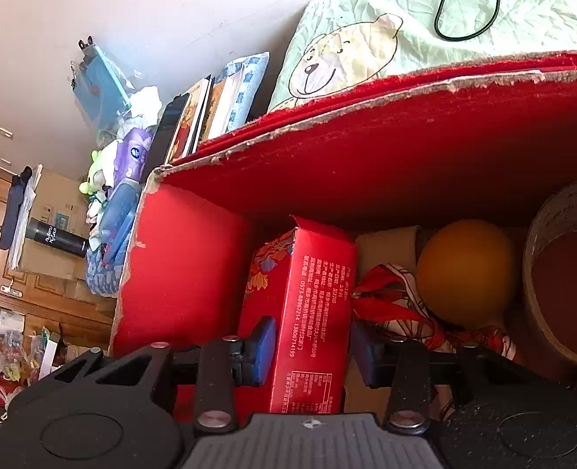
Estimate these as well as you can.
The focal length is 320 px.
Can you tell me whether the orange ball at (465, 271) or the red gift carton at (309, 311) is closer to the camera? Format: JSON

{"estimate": "orange ball"}

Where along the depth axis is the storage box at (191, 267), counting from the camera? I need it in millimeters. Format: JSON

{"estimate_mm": 194}

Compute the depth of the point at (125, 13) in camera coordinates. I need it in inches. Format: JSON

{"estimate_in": 16.3}

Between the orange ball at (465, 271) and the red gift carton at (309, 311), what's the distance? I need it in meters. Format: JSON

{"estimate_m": 0.072}

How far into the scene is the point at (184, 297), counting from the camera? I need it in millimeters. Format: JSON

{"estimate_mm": 190}

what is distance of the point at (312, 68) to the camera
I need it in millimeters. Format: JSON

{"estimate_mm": 321}

